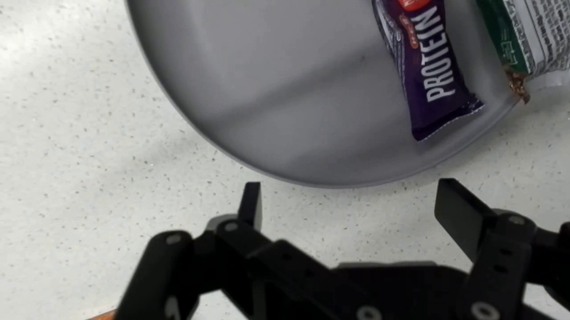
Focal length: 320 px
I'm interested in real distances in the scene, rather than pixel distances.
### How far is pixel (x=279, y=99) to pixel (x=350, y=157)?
6.7 cm

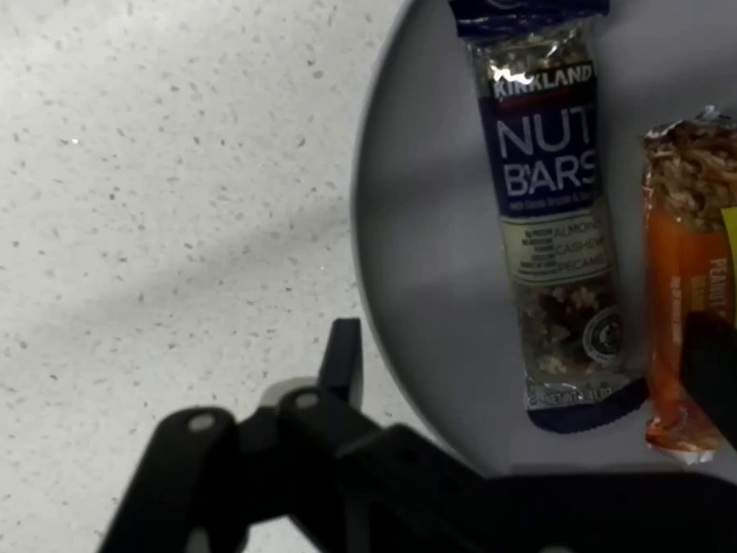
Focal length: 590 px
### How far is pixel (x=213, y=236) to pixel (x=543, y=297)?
12.1 cm

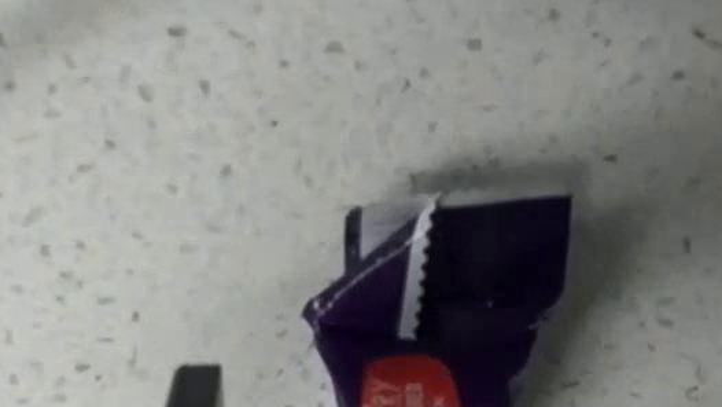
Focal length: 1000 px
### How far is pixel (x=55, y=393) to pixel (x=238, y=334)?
4.3 cm

